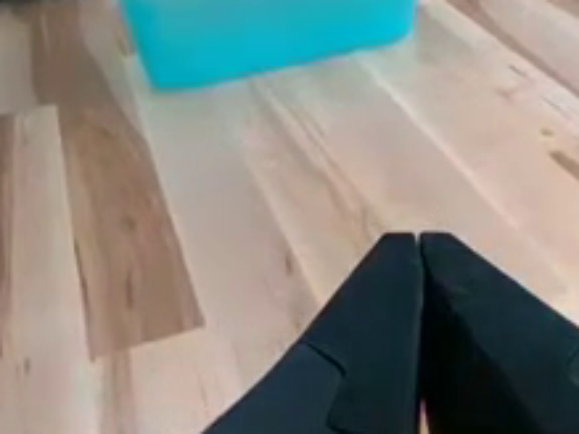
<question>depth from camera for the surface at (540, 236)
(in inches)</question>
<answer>Depth: 13.6 inches.</answer>
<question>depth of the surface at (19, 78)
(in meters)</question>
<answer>Approximately 0.532 meters.</answer>
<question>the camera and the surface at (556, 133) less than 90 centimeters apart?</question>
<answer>yes</answer>
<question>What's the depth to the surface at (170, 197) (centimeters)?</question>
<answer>Approximately 40.3 centimeters.</answer>
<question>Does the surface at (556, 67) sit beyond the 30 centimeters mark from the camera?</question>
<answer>yes</answer>
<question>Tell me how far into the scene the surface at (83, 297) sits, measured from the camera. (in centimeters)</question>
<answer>It's 35.1 centimeters away.</answer>
